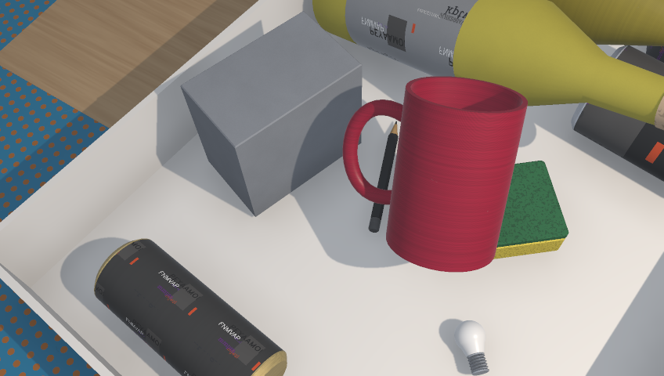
Which is closer to where the photo was taken from, the pencil near (384, 178) or the surface at (404, 256)?
A: the surface at (404, 256) B: the pencil near (384, 178)
A
Distance of the bulb near (472, 345) from the lens?
A: 22.0 cm B: 60.8 cm C: 43.3 cm D: 30.8 cm
C
Estimate depth: the surface at (303, 236).
A: 49.5 cm B: 82.1 cm
A
Say the depth of the surface at (512, 131).
A: 37.3 cm B: 21.0 cm
A
quick q: the box near (276, 110) under 19 cm from the cam?
A: No B: Yes
A
How long would a straight line from the mug near (445, 169) to the bulb near (472, 345) be?
A: 13.0 cm B: 6.1 cm
A
I want to know how far the mug near (445, 169) is from the camera.
A: 37.6 cm B: 76.5 cm C: 18.5 cm
A
Tell me how much more distant the surface at (231, 180) is than the surface at (545, 42).
A: 7.3 cm B: 15.9 cm
A
